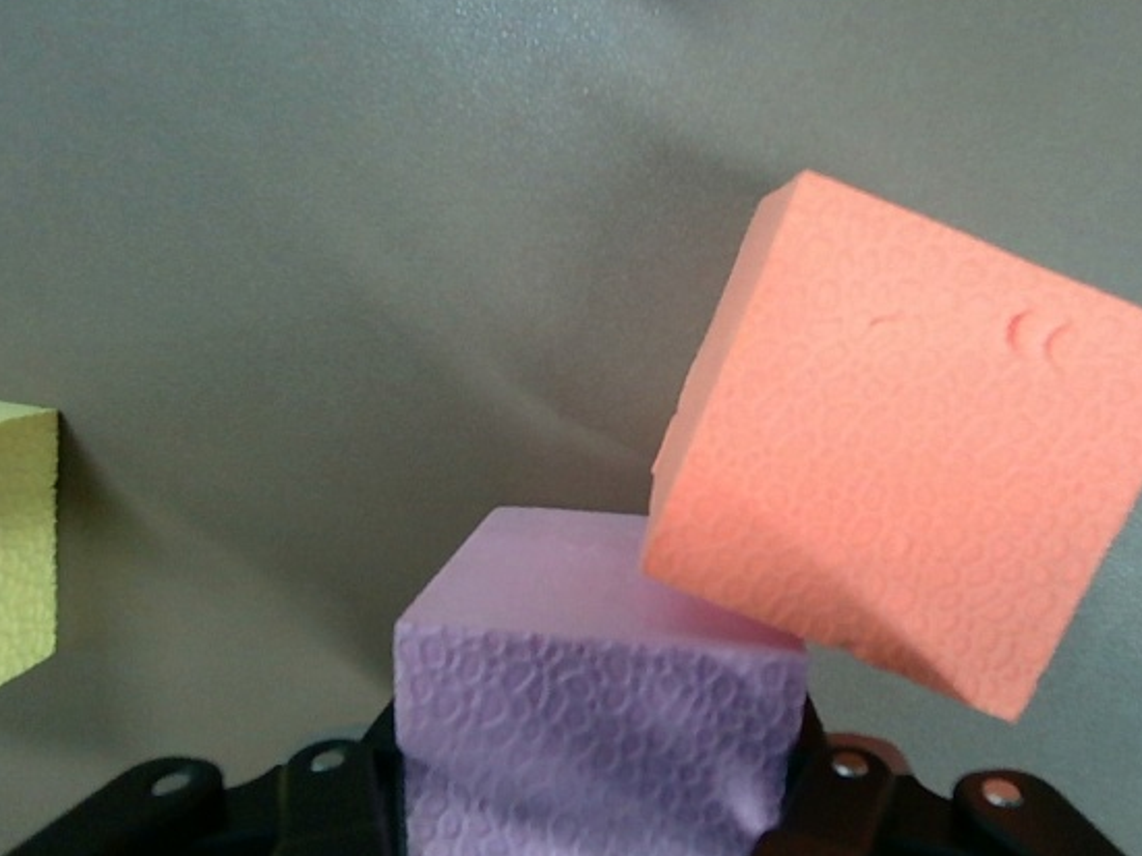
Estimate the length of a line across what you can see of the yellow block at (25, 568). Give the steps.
True span: about 6.0 cm
Edge pixels: (25, 405), (25, 670)
Span in the image = 670 - 405 = 265 px
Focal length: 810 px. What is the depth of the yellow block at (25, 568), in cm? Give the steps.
Depth = focal length * true span / span in the image = 810 * 6.0 / 265 = 18.3 cm
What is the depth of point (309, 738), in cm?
18.9
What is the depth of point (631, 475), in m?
0.174
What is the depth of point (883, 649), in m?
0.110
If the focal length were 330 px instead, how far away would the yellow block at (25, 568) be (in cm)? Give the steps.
Depth = focal length * true span / span in the image = 330 * 6.0 / 265 = 7.5 cm
